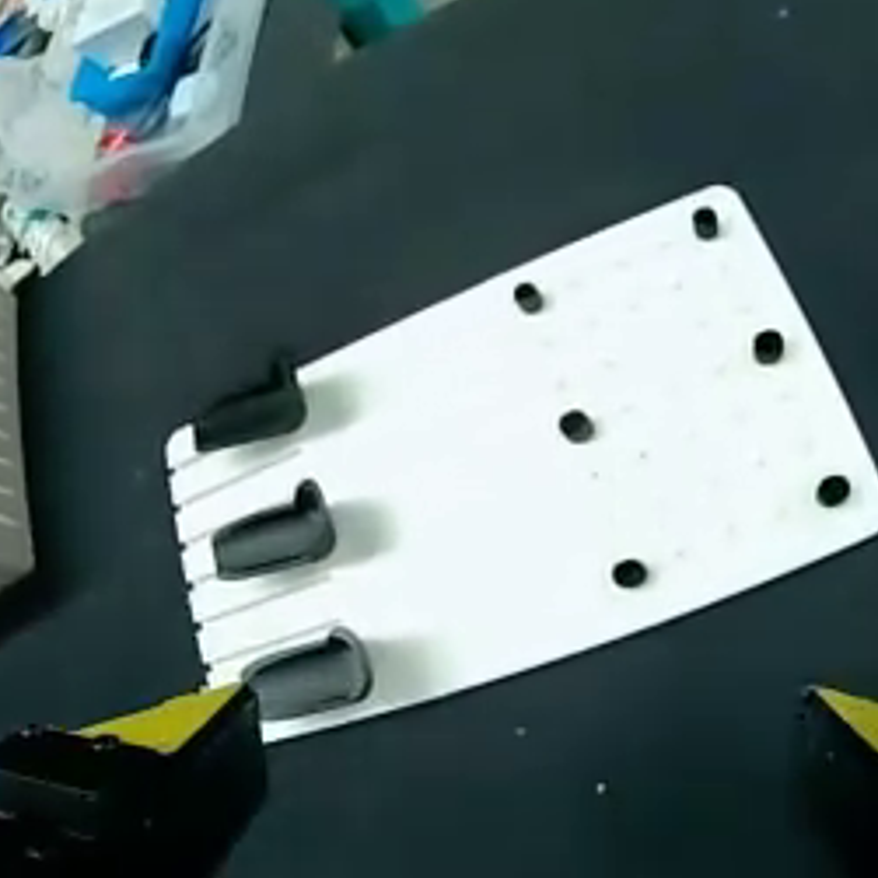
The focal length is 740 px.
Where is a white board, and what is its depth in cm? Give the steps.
Location: (487, 526)
Endpoints: (429, 309), (578, 657)
Span in the image = √((578 − 429)² + (657 − 309)²) = 379 px
Real span ≈ 16.1 cm
Distance from the camera = focal length × real span / span in the image = 740 × 16.1 / 379 = 31.4 cm
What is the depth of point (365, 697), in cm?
28.7
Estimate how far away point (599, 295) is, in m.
0.303
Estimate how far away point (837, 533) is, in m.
0.254
